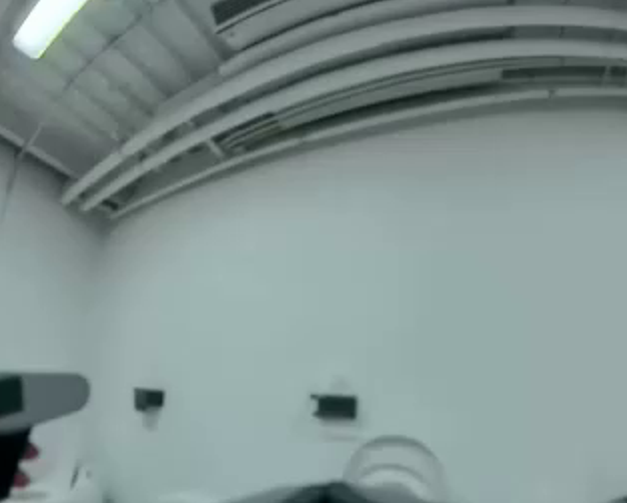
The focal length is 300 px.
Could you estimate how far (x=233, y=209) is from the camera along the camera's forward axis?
187.0 centimetres

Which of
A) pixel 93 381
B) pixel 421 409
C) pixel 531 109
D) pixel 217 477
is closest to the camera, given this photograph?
pixel 421 409

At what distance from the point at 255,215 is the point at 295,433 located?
3.913 ft

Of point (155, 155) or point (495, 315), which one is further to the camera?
point (155, 155)

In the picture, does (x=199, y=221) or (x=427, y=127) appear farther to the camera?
(x=199, y=221)

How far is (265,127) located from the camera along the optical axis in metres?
1.854

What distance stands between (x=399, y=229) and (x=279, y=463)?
1.151 metres

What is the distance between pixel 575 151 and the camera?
1170 mm

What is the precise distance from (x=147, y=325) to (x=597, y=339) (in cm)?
233.1

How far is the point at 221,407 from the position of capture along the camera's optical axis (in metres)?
1.280

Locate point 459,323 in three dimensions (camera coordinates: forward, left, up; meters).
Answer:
(1.036, -0.551, -0.250)

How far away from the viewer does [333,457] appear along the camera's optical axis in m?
0.974

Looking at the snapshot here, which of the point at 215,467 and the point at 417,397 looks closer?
the point at 417,397

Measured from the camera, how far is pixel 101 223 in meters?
2.665

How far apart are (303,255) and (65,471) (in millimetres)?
1837

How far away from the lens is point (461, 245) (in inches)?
46.53

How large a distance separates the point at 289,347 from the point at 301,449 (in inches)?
17.64

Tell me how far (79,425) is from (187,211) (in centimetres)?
170.9

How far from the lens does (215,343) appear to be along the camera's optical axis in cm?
146.5

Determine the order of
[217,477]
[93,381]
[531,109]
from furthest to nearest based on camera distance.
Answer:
[93,381] > [531,109] > [217,477]

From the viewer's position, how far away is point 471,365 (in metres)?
0.945

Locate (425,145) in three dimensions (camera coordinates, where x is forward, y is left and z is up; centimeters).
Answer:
(150.3, -55.1, 55.3)

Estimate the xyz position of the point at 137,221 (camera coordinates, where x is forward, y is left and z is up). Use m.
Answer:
(2.420, 1.470, 0.310)
